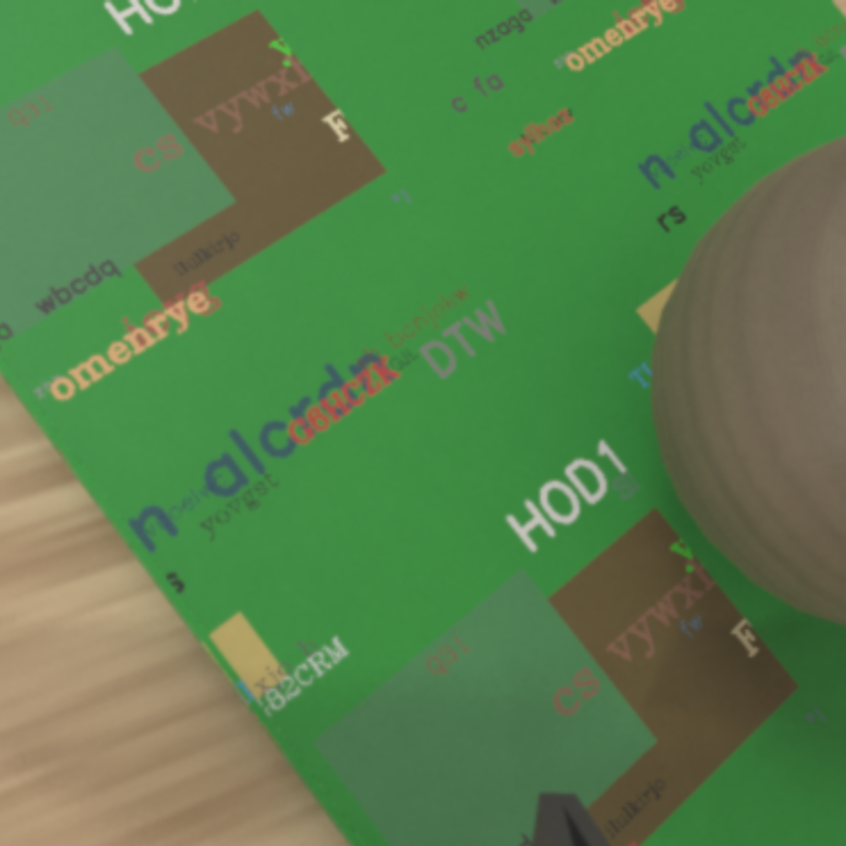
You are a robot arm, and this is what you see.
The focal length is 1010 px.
Could you estimate how far the book is from the fingertips of the gripper? -> 0.062 m.
How close are the fingertips to the ball, distance-wise? -> 0.079 m.
the 3d offset from hand to the spot at pixel (67, 594) in hand frame -> 0.014 m left / 0.004 m up / 0.033 m forward.
